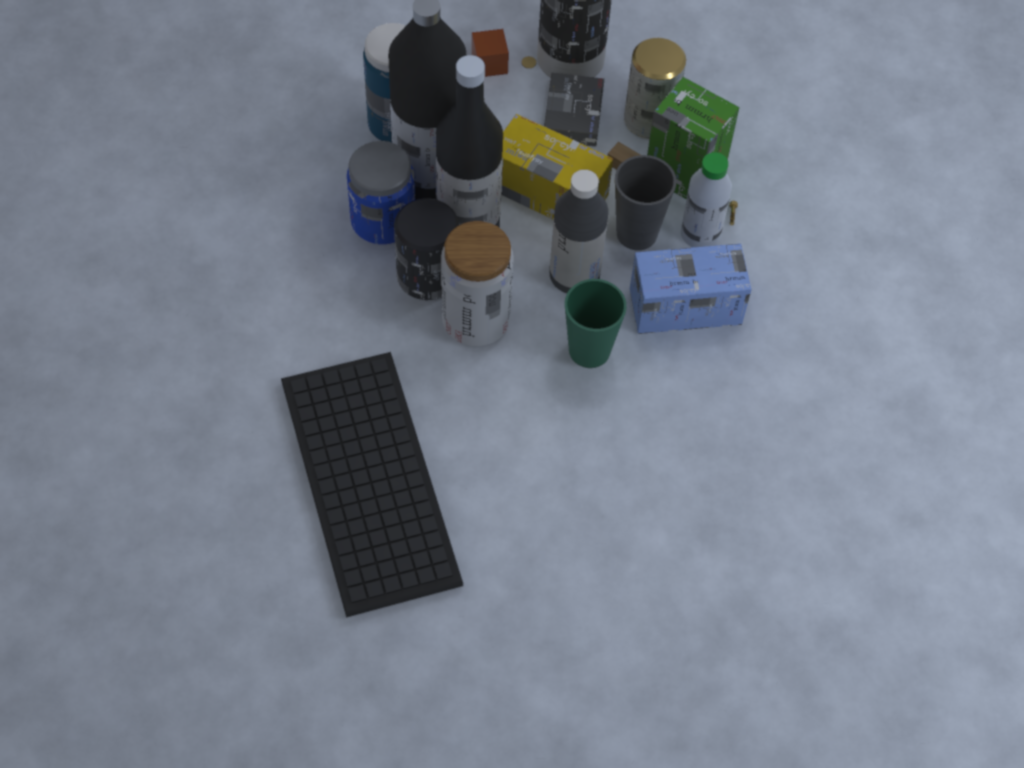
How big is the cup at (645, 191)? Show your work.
True size ≈ 11.5 cm
Edge pixels: (645, 155), (645, 248)
Size in pixels = 248 − 155 = 93 px
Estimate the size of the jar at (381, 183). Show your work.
True size ≈ 12.5 cm
Edge pixels: (381, 141), (381, 243)
Size in pixels = 243 − 141 = 102 px
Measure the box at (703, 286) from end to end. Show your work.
True size ≈ 13.7 cm
Edge pixels: (630, 293), (749, 283)
Size in pixels = √((749 − 630)² + (293 − 283)²) = 119 px
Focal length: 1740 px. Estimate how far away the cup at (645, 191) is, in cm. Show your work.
Depth = focal length × true size / size in pixels = 1740 × 11.5 / 93 = 215.2 cm
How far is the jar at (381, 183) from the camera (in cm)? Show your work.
Depth = focal length × true size / size in pixels = 1740 × 12.5 / 102 = 213.2 cm
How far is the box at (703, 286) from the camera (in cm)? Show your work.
Depth = focal length × true size / size in pixels = 1740 × 13.7 / 119 = 200.3 cm
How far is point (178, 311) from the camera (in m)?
2.039
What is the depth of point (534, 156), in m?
2.073
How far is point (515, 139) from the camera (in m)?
2.085
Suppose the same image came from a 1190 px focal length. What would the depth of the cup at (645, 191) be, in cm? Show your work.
Depth = focal length × true size / size in pixels = 1190 × 11.5 / 93 = 147.2 cm
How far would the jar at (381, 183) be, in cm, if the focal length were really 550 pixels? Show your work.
Depth = focal length × true size / size in pixels = 550 × 12.5 / 102 = 67.4 cm
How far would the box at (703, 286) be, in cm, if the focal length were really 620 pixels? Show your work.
Depth = focal length × true size / size in pixels = 620 × 13.7 / 119 = 71.4 cm
